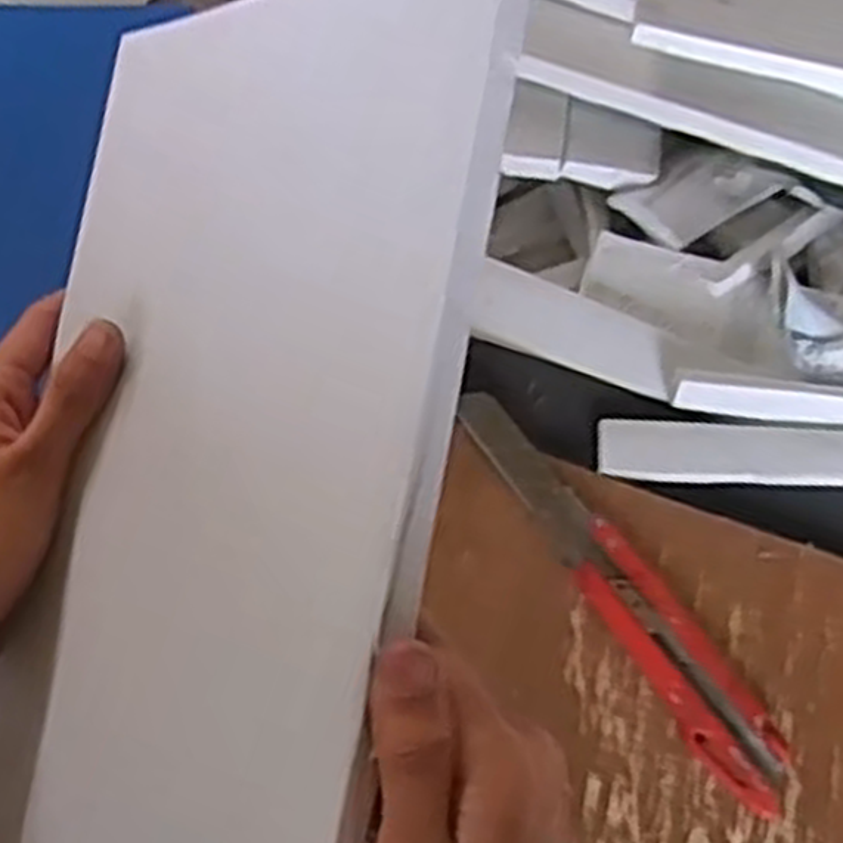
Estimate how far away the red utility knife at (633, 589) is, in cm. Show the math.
Edges: (467, 393), (782, 813)
Physical size across the line of sight ≈ 22.1 cm
Size in pixels = √((782 − 467)² + (813 − 393)²) = 525 px
Focal length ≈ 1160 px
Distance from the camera = focal length × physical size / size in pixels = 1160 × 22.1 / 525 = 48.8 cm
